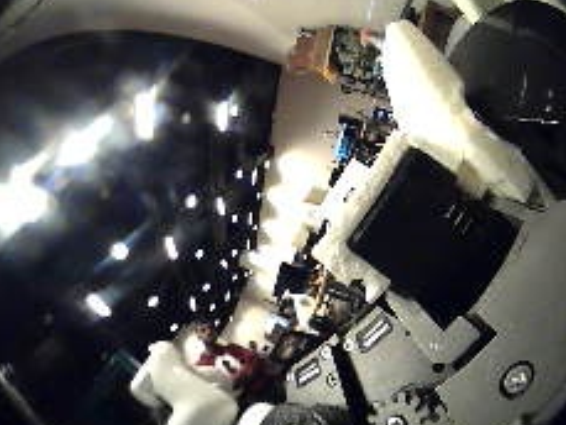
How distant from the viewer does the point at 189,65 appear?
8.686 ft

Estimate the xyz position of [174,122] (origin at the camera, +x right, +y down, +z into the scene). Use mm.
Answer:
(-2090, -1684, 3006)

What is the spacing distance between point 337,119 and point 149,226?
5645mm

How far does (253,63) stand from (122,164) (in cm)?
403.8

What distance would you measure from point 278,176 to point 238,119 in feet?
8.448

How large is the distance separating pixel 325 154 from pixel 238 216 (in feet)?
11.516

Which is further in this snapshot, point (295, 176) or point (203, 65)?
point (295, 176)

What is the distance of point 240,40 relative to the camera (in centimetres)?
226.0

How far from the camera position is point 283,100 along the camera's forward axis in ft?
18.486

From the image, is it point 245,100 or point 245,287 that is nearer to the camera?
point 245,100

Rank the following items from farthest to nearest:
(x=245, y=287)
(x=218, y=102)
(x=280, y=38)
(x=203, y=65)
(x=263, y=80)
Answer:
1. (x=245, y=287)
2. (x=263, y=80)
3. (x=218, y=102)
4. (x=203, y=65)
5. (x=280, y=38)

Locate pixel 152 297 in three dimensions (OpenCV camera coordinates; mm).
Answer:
(-3309, 2213, 3921)

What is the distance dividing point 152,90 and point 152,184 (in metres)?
1.725

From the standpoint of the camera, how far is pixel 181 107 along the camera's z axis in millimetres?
3001

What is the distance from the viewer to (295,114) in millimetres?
5625

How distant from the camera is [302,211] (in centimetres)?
651.9

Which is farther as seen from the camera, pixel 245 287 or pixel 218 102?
pixel 245 287

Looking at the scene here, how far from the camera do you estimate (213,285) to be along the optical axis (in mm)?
6375

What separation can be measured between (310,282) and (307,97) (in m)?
5.459

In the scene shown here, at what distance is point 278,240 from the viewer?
7.220 m

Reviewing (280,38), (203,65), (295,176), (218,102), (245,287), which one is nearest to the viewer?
(280,38)

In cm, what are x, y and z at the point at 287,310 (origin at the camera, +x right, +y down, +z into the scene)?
(4.7, 102.7, 184.6)

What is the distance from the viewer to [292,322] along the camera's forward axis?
2.601 metres
